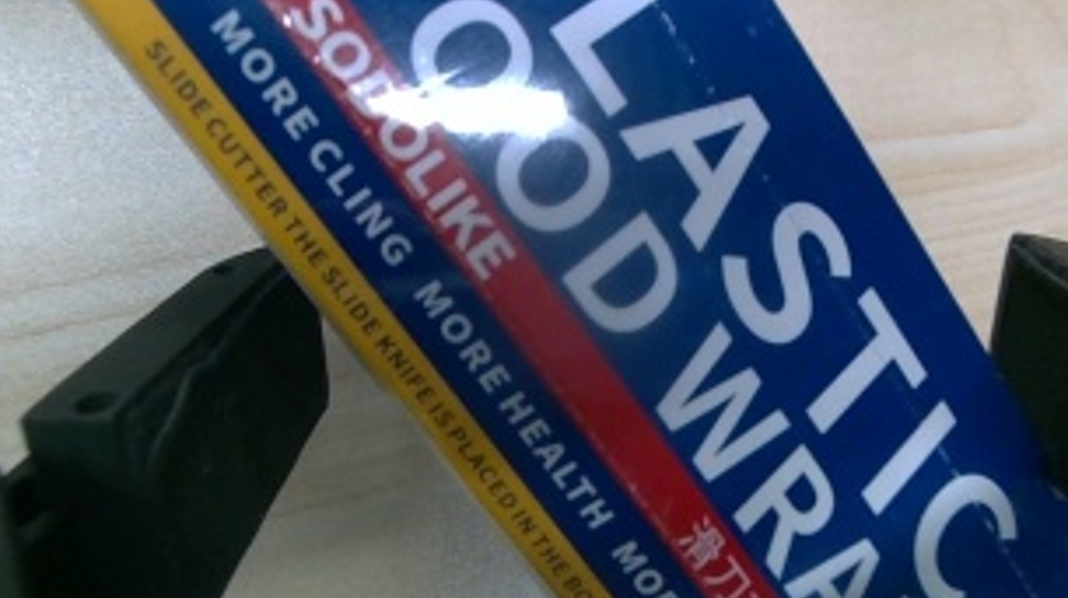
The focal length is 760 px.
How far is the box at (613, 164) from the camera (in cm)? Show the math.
Actual span ≈ 4.8 cm
Opposite edges: (364, 360), (788, 28)
Apparent span = √((788 − 364)² + (360 − 28)²) = 539 px
Depth = focal length × actual span / apparent span = 760 × 4.8 / 539 = 6.8 cm
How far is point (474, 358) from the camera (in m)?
0.06
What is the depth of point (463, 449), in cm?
6.3
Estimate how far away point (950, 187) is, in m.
0.14
